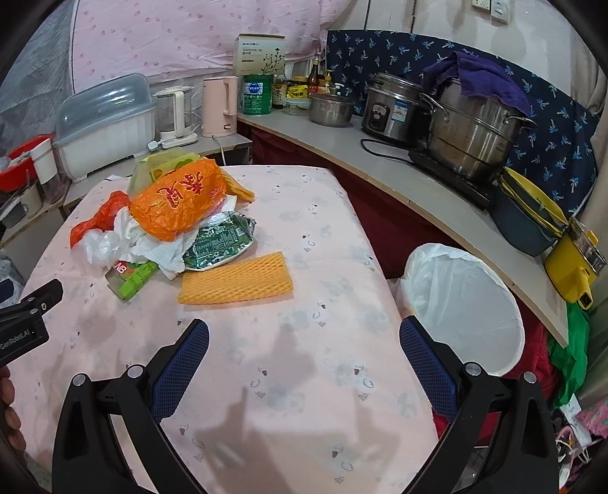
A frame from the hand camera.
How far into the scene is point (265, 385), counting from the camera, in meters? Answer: 0.204m
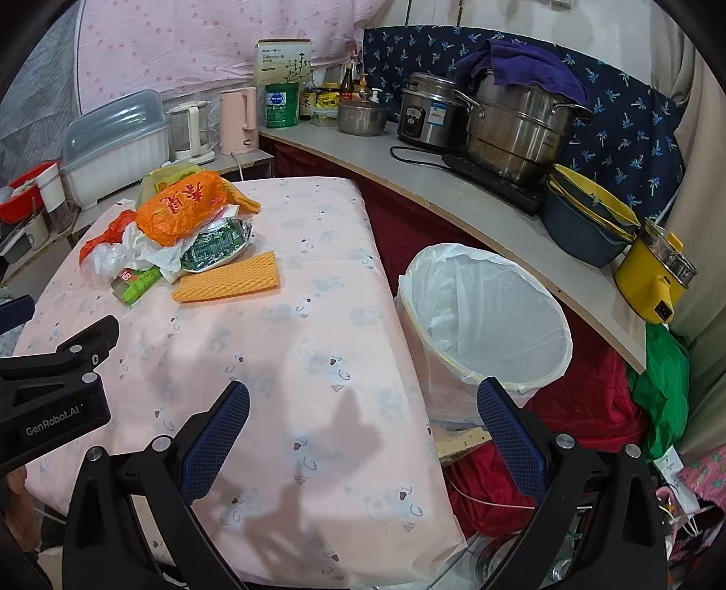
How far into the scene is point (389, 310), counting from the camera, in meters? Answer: 0.330m
